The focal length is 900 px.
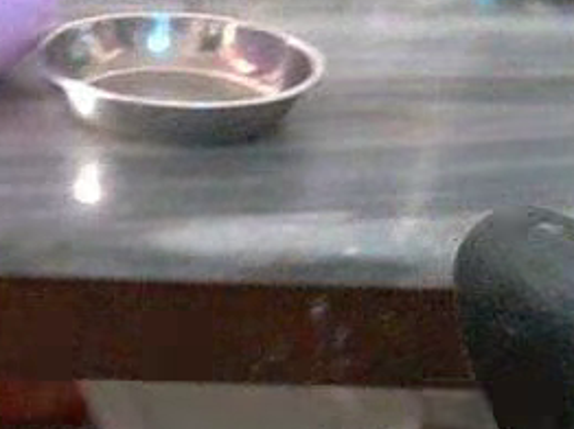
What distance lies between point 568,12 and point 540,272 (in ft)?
2.13

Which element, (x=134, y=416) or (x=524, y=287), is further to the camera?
(x=134, y=416)

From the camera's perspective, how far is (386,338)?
0.37 metres

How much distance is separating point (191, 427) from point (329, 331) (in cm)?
52.5

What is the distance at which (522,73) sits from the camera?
1.787 feet

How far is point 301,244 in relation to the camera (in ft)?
1.12

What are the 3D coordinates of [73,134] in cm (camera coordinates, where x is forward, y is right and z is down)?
(40.0, -9.8, -3.7)

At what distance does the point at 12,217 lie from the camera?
1.082ft

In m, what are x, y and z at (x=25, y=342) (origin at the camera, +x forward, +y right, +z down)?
(0.344, -0.104, 0.051)

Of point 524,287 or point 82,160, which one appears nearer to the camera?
point 524,287

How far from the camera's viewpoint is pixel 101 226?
0.33 meters

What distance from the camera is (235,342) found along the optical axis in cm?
35.9

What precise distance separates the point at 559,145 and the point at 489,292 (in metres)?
0.37

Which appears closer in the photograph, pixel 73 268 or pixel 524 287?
pixel 524 287

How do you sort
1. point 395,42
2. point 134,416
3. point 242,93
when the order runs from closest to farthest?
1. point 242,93
2. point 395,42
3. point 134,416

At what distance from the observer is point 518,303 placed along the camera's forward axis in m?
0.09

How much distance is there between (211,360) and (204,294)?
0.04 metres

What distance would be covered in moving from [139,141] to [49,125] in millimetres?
44

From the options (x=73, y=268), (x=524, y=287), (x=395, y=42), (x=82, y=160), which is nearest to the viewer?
(x=524, y=287)

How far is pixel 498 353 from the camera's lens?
95mm

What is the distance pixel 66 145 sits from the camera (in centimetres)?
38.8

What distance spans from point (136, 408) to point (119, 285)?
0.56 meters

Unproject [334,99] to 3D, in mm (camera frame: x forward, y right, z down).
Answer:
(470, 23, -60)
